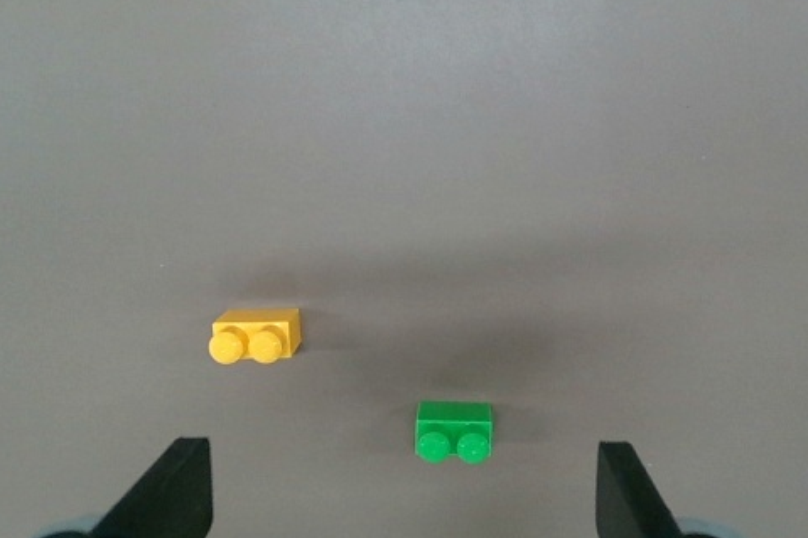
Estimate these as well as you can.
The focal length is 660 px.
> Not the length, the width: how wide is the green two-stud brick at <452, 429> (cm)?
6.2 centimetres.
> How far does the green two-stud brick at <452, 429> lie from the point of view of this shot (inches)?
21.0 inches.
